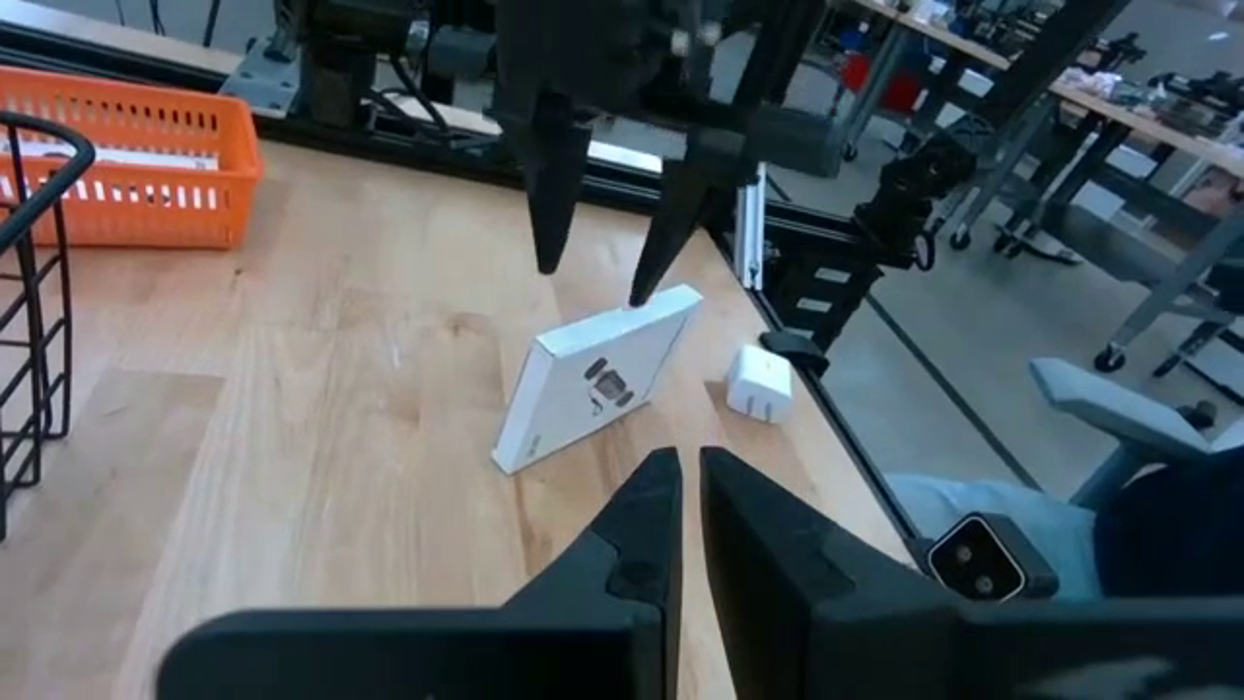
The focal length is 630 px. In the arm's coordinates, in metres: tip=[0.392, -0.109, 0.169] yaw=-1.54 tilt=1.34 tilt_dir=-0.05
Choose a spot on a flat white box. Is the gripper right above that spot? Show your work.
Flat white box: pixel (591, 380)
Going straight down, the gripper lands: below the picture
Error right in the picture ≈ 0.009 m
Error up in the picture ≈ 0.176 m
Picture right, in the arm's axes = (cos(yaw), sin(yaw)) = (cos(-1.54), sin(-1.54)) = (0.031, -1.000)
Picture up, in the arm's axes = (-sin(yaw), cos(yaw)) = (1.000, 0.031)
Move = error right · picture right + error up · picture up = 0.009 · (0.031, -1.000) + 0.176 · (1.000, 0.031) = (0.176, -0.004) m
Target = tip + move = (0.392, -0.109) + (0.176, -0.004) = (0.568, -0.113) m
Distance to move = √(0.176² + (-0.004)²) = 0.176 m
Lined up (within 0.02 m)? 0.176 ≥ 0.02, so no
